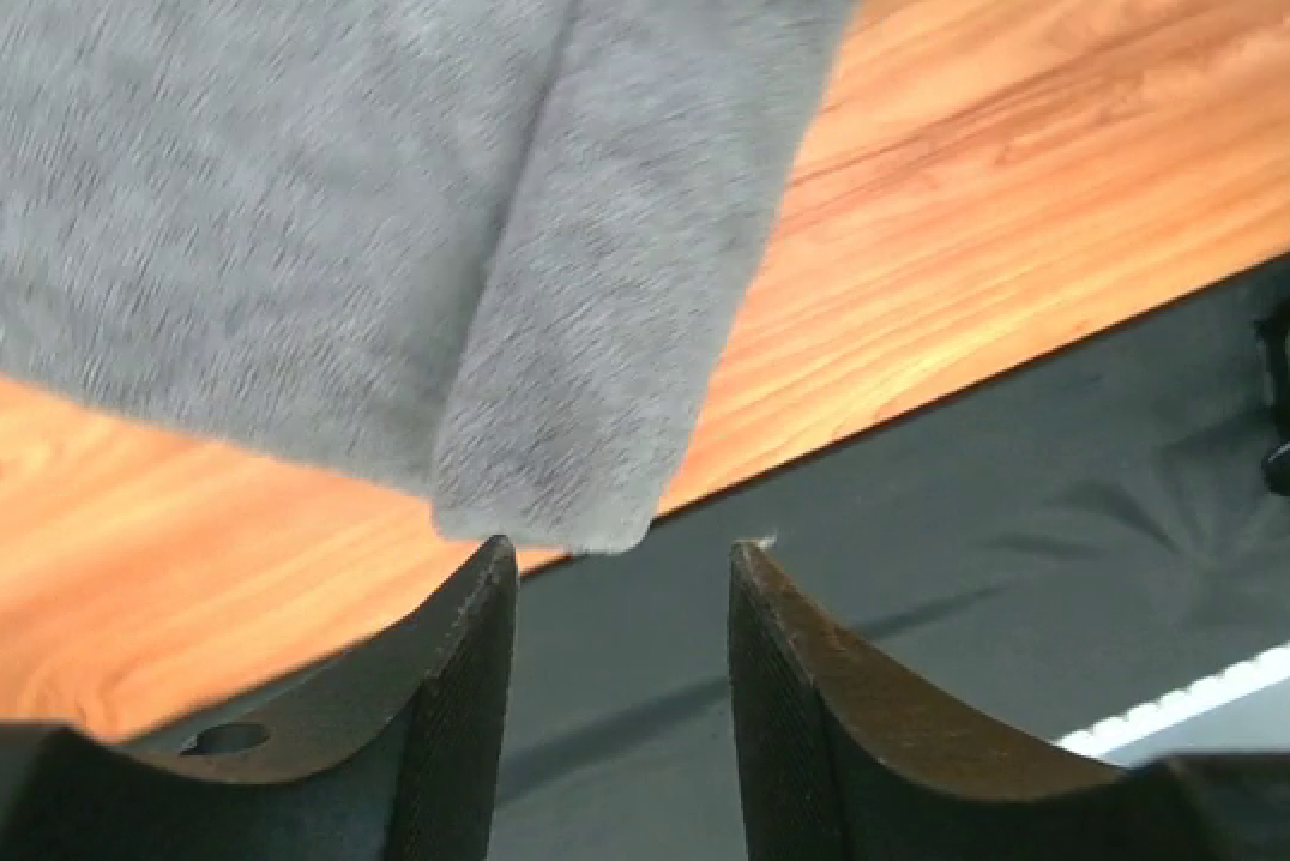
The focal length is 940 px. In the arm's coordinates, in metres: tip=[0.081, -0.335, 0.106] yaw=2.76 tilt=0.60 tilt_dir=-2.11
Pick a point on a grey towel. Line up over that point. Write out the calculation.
Grey towel: at (363, 169)
Where the gripper would land: (594, 469)
Gap right in the image ≈ -0.048 m
Gap up in the image ≈ 0.063 m
Image right, in the arm's axes = (cos(yaw), sin(yaw)) = (cos(2.76), sin(2.76)) = (-0.928, 0.372)
Image up, in the arm's axes = (-sin(yaw), cos(yaw)) = (-0.372, -0.928)
Move = gap right · image right + gap up · image up = -0.048 · (-0.928, 0.372) + 0.063 · (-0.372, -0.928) = (0.021, -0.076) m
Target = tip + move = (0.081, -0.335) + (0.021, -0.076) = (0.102, -0.411) m
Length of the move = √(0.021² + (-0.076)²) = 0.079 m
Lined up to begin with (within 0.02 m)? 0.079 ≥ 0.02, so no
